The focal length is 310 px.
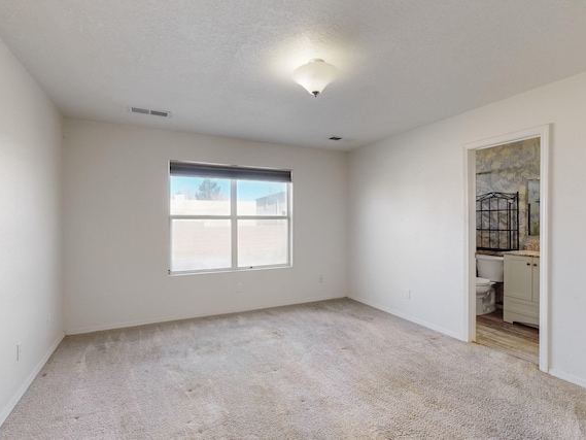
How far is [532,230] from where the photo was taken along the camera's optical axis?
14.9 ft

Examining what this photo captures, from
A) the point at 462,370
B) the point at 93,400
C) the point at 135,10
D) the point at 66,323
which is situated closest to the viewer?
the point at 135,10

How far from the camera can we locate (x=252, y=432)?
1960mm

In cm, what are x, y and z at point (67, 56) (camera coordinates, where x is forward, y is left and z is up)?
(230, 166, 121)

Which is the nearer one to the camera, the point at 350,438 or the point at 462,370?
the point at 350,438

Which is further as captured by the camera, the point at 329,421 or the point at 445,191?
the point at 445,191

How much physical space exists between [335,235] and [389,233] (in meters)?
1.06

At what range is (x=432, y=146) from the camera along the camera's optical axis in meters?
3.83

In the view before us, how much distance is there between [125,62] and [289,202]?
304cm

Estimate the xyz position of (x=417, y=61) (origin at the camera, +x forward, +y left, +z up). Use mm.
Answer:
(2343, -944, 1200)

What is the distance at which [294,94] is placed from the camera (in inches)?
117

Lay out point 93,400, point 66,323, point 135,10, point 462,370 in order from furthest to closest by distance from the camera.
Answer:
point 66,323 > point 462,370 > point 93,400 > point 135,10

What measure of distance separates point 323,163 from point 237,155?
149 centimetres

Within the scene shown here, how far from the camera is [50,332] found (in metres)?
3.12

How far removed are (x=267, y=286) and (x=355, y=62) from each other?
3.38m

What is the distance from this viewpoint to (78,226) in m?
3.66

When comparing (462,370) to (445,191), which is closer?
(462,370)

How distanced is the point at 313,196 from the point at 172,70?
9.98 feet

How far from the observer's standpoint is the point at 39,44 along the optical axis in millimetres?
2149

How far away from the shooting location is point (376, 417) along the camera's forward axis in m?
2.10

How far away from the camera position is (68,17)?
1.85m

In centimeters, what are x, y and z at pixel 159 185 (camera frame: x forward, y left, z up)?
(407, 175, 45)

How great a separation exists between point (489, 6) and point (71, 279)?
14.9 feet
